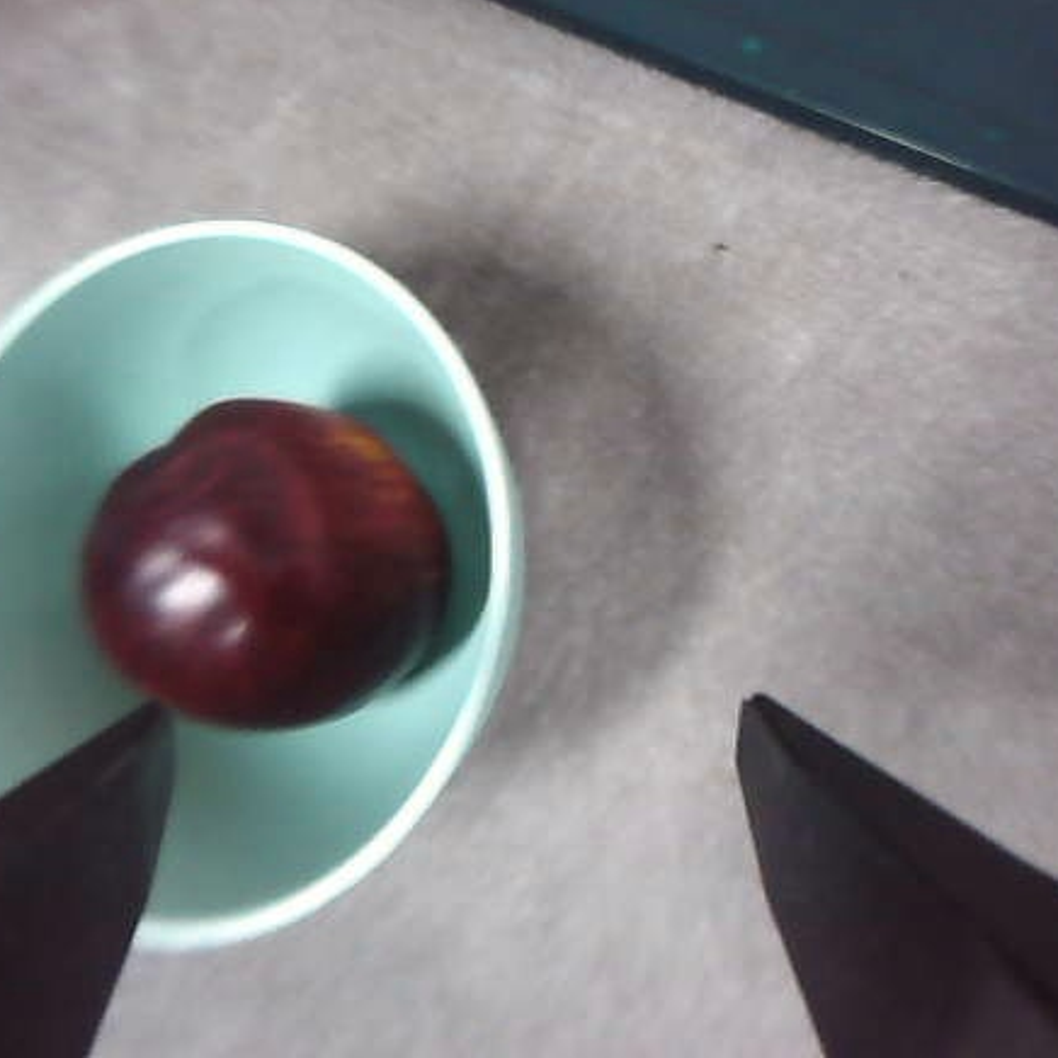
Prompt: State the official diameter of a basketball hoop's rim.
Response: 18 inches (about 46 cm)

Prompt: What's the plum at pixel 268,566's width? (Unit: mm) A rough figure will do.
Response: My estimate is 60 millimeters.

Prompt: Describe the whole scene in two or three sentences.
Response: A shiny dark red, roundish fruit-like object sits inside a mint-green bowl or cup on a pale greyish, soft-looking surface. Two dark gripper fingers reach in from the bottom corners, the left one overlapping the bowl. A dark, straight-edged object is partly visible in the top right corner.

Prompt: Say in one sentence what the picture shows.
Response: The picture shows a glossy dark red, fruit-like object in a mint-green container, with two dark gripper fingers in the foreground.

